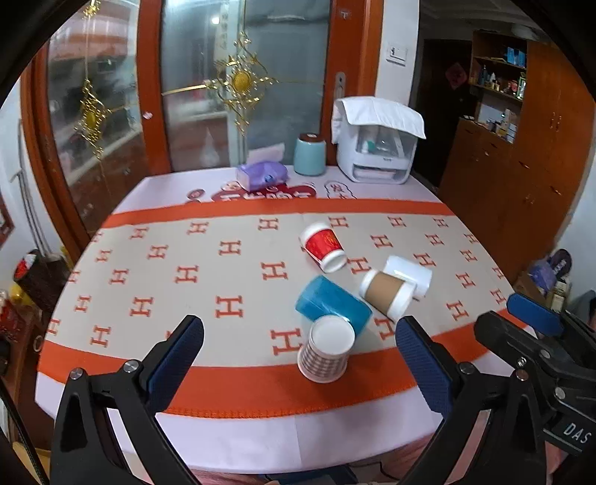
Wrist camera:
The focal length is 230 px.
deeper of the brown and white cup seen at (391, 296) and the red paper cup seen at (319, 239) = red paper cup
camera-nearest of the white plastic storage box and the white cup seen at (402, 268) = white cup
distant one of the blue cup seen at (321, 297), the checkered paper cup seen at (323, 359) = blue cup
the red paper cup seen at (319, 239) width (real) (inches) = 2.3
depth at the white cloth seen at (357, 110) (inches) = 22.3
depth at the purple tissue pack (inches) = 24.9
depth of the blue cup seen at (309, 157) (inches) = 27.9
